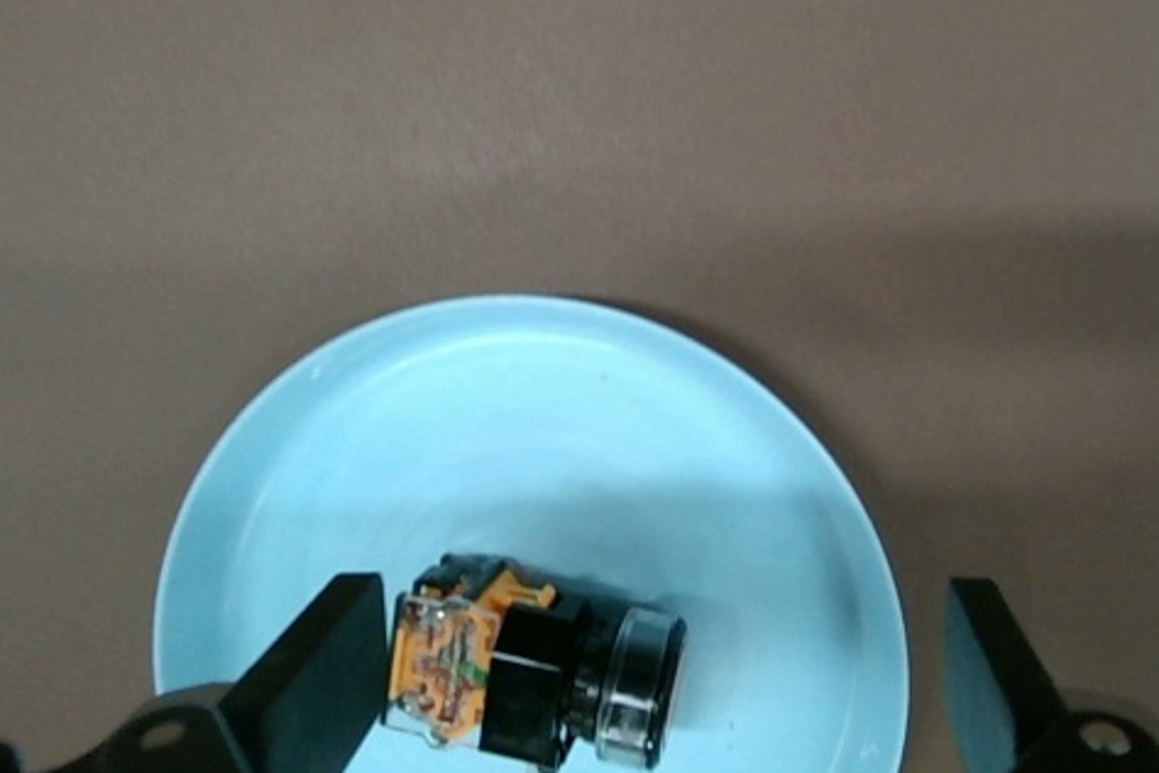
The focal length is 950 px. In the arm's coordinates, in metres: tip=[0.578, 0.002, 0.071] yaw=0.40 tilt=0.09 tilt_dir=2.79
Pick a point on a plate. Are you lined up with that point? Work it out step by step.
Plate: at (566, 436)
Spot straight below the gripper: (702, 508)
Offset right in the picture ≈ -0.035 m
Offset up in the picture ≈ 0.018 m
Picture right, in the arm's axes = (cos(yaw), sin(yaw)) = (cos(0.40), sin(0.40)) = (0.921, 0.389)
Picture up, in the arm's axes = (-sin(yaw), cos(yaw)) = (-0.389, 0.921)
Move = offset right × picture right + offset up × picture up = -0.035 × (0.921, 0.389) + 0.018 × (-0.389, 0.921) = (-0.039, 0.003) m
New position = tip + move = (0.578, 0.002) + (-0.039, 0.003) = (0.539, 0.005) m
Length of the move = √((-0.039)² + 0.003²) = 0.039 m
Lined up (within 0.02 m)? 0.039 ≥ 0.02, so no
